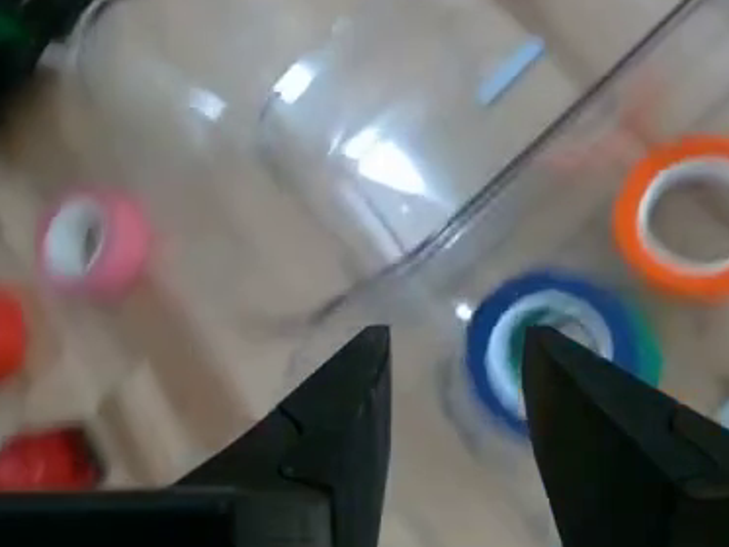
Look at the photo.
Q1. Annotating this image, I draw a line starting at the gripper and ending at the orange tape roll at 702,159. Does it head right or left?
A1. right

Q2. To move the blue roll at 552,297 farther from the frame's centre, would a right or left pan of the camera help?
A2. left

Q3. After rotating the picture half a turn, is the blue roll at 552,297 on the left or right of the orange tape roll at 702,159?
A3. right

